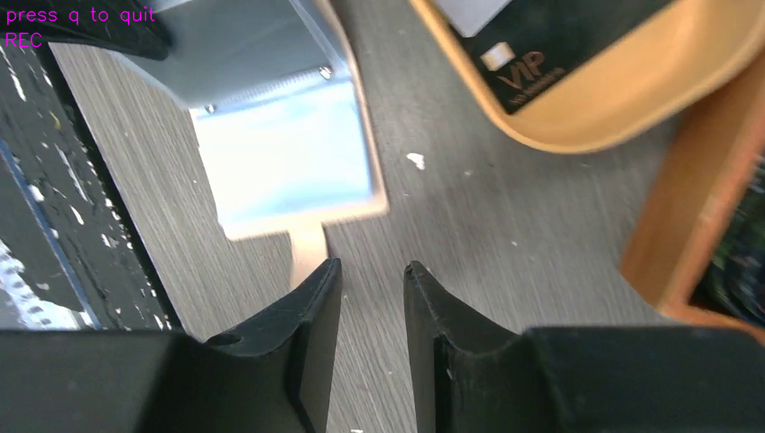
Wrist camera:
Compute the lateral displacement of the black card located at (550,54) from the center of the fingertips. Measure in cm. 8.1 cm right
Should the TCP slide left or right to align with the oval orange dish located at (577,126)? Right
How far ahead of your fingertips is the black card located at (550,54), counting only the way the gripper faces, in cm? About 8.7 cm
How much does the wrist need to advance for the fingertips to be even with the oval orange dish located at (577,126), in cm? About 6.5 cm
